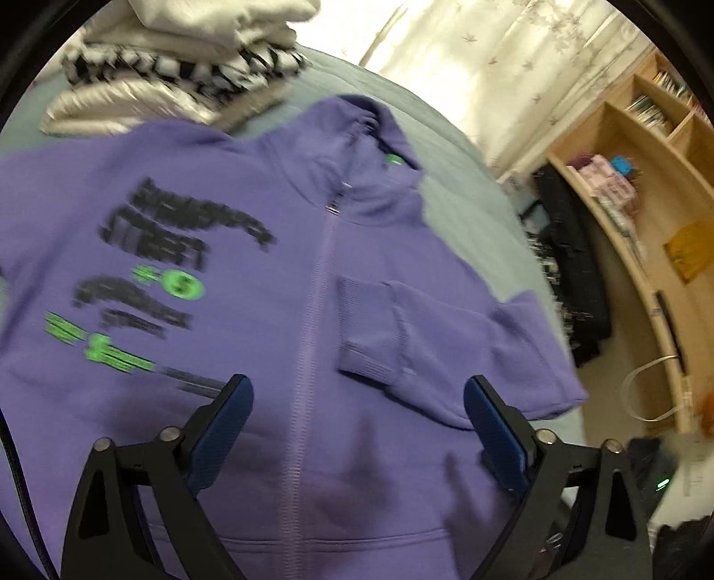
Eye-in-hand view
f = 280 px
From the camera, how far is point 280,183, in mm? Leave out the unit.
249
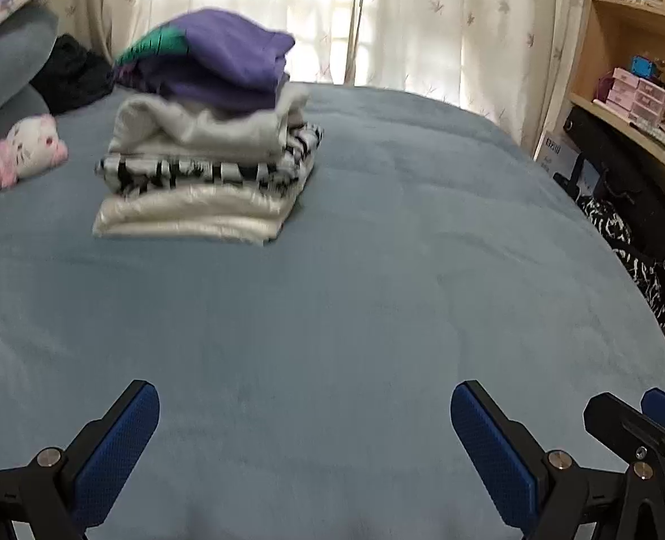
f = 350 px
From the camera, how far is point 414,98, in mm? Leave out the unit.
1172
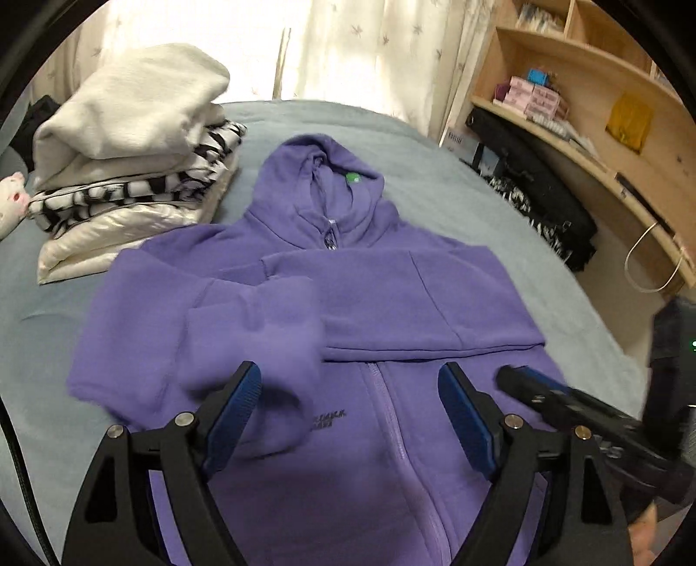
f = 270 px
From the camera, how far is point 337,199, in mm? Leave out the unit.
407
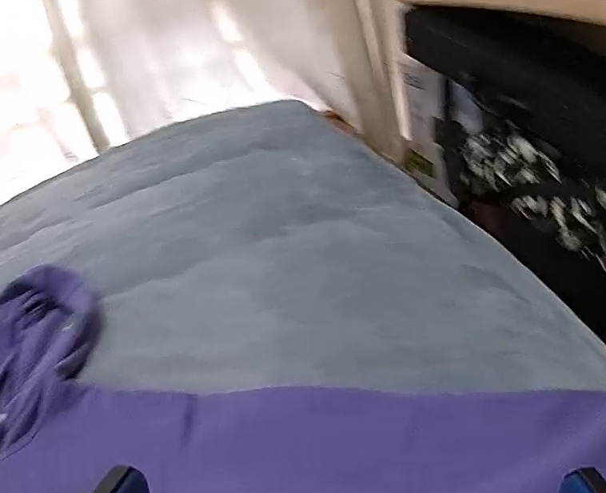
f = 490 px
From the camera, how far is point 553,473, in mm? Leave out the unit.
286
